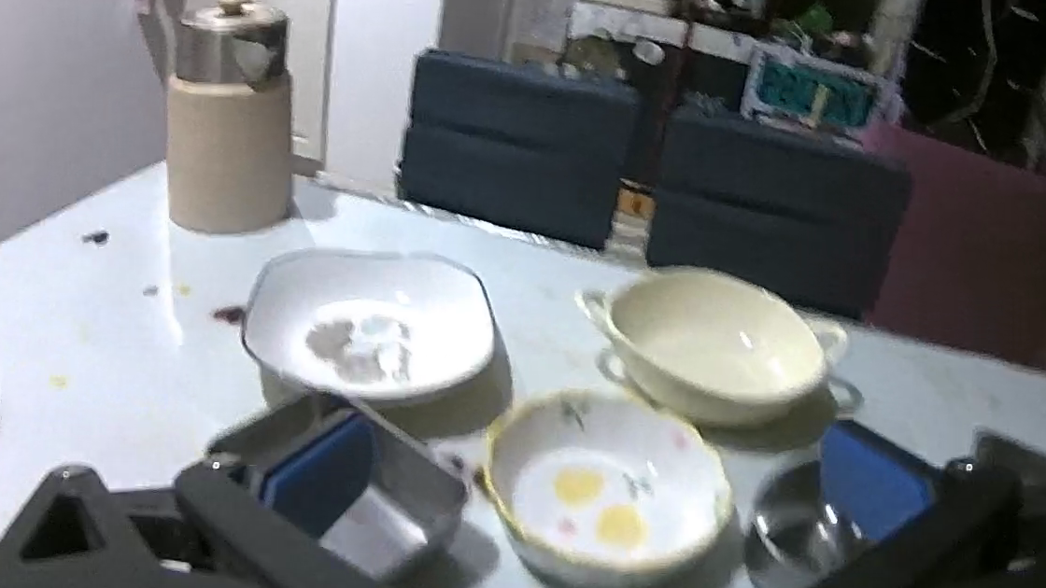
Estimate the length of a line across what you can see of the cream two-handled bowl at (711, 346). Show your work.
Real size ≈ 19.6 cm
Opposite edges: (583, 292), (813, 392)
Size in the image = √((813 − 583)² + (392 − 292)²) = 251 px
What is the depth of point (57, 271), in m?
0.51
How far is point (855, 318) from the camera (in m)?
1.05
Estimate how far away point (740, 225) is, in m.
1.04
